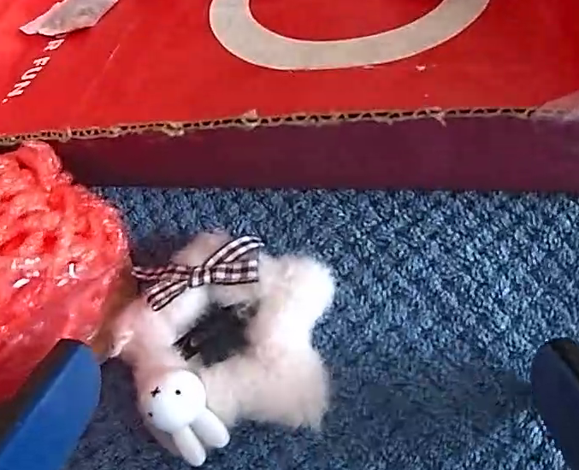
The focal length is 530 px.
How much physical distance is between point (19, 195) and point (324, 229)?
8.5 cm

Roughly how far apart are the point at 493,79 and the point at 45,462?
17.3 cm

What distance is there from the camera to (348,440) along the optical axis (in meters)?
0.116

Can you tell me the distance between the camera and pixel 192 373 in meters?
0.122

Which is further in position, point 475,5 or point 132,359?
point 475,5

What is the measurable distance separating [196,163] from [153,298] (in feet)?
0.137

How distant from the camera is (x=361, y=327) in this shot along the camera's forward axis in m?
0.133

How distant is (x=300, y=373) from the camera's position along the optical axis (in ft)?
0.396

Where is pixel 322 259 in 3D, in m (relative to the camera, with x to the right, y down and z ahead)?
(0.009, 0.007, 0.148)

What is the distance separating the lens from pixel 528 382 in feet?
0.367

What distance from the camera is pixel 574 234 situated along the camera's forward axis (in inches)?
5.08

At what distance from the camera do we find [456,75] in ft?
0.569

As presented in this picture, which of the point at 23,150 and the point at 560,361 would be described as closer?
the point at 560,361

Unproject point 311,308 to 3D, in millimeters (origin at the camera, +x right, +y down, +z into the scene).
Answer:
(6, 18, 132)

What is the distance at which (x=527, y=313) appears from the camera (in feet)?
0.401

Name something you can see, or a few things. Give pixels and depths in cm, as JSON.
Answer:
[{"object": "white fluffy bunny scrunchie", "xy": [243, 352], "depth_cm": 12.6}, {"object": "white sachet", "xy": [76, 11], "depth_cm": 27.2}, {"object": "shallow red cardboard box", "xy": [363, 122], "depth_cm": 11.4}]

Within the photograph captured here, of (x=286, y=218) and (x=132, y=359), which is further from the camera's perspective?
(x=286, y=218)

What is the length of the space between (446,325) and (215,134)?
0.247 feet
